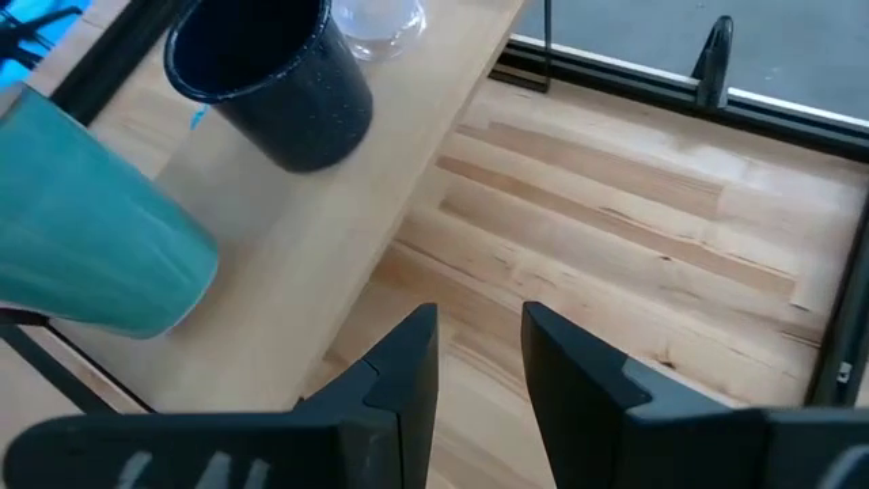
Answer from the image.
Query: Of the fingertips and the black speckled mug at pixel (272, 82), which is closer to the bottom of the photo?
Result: The fingertips.
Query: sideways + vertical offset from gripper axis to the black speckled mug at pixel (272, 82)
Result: Left by 97 mm, up by 55 mm.
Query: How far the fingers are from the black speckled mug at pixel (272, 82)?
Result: 179 mm.
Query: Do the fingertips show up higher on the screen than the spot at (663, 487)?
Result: Yes.
